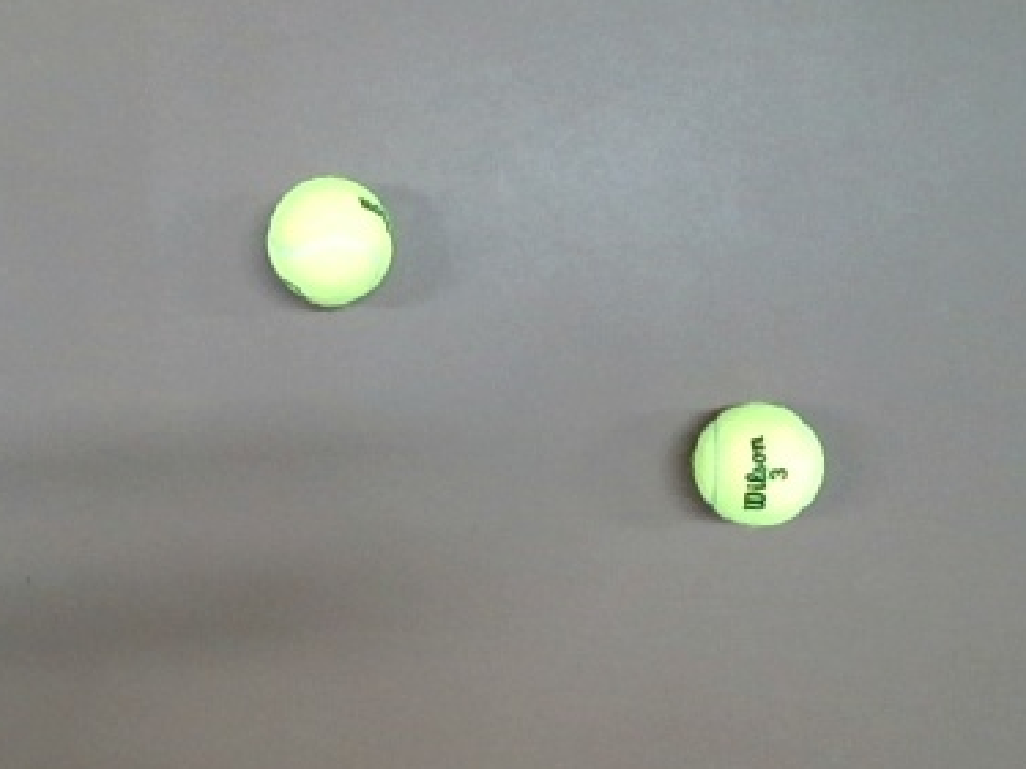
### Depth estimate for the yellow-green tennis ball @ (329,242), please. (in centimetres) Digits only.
54.6

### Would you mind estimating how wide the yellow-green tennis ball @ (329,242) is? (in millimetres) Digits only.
67

